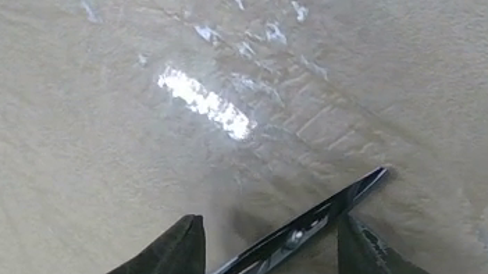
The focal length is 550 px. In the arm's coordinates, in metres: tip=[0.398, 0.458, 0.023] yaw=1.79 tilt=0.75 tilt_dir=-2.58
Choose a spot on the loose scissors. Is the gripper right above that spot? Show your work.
Loose scissors: pixel (309, 223)
Where the gripper would land: (279, 218)
Error right in the image ≈ 0.009 m
Error up in the image ≈ 0.000 m
Image right, in the arm's axes = (cos(yaw), sin(yaw)) = (cos(1.79), sin(1.79)) = (-0.217, 0.976)
Image up, in the arm's axes = (-sin(yaw), cos(yaw)) = (-0.976, -0.217)
Move = error right · image right + error up · image up = 0.009 · (-0.217, 0.976) + 0.000 · (-0.976, -0.217) = (-0.002, 0.009) m
Goal = tip + move = (0.398, 0.458) + (-0.002, 0.009) = (0.396, 0.467) m
Length of the move = √((-0.002)² + 0.009²) = 0.009 m
Lined up (within 0.02 m)? 0.009 < 0.02, so yes
